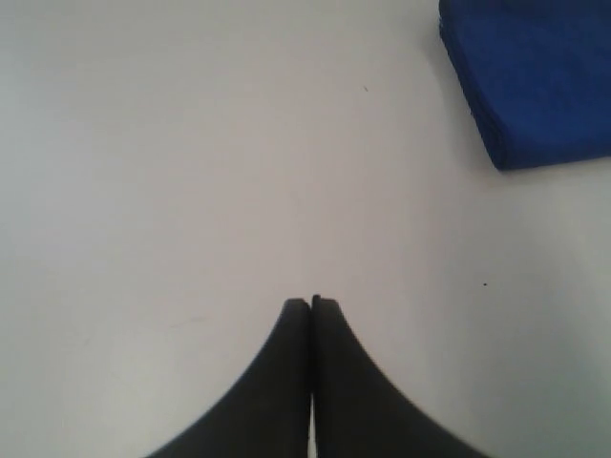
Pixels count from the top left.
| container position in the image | Not in frame. |
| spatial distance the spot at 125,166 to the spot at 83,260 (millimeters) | 82 |
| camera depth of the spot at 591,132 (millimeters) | 357 |
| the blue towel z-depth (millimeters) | 388 |
